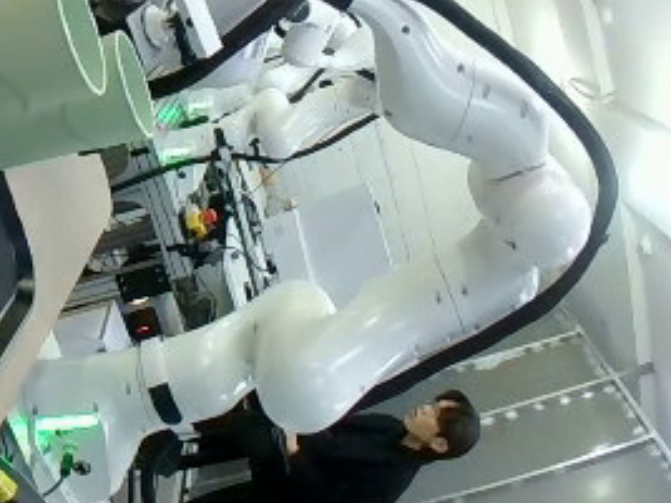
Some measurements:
range to point (189, 262) (feet) ... 8.6
closer one (point (335, 267), point (541, 423)) ... point (335, 267)
point (222, 335) / point (121, 260) distance (feet) ... 6.2
point (222, 335) depth from viewpoint (feet) ... 3.5
range to point (272, 262) (feet) ... 9.3
